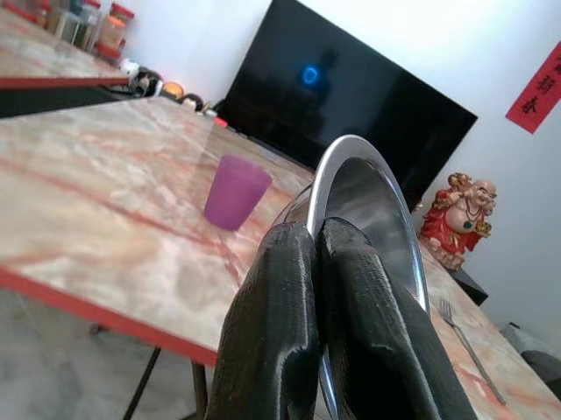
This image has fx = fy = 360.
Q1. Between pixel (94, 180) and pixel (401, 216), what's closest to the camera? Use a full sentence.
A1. In this photo, of pixel (94, 180) and pixel (401, 216), the one closer to the camera is pixel (401, 216).

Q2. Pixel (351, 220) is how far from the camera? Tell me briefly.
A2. The depth of pixel (351, 220) is 18.3 cm.

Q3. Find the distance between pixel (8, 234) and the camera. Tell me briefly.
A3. The camera's distance to pixel (8, 234) comes out to 27.3 cm.

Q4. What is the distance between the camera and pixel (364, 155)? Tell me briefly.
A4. From the lens, pixel (364, 155) is about 15.9 cm away.

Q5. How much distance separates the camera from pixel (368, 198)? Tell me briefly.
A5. The camera is separated from pixel (368, 198) by 18.1 cm.

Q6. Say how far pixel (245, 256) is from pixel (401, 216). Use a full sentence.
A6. The vector from pixel (245, 256) to pixel (401, 216) has a length of 27.3 cm.

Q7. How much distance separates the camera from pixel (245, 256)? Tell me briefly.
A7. The camera is separated from pixel (245, 256) by 43.3 cm.

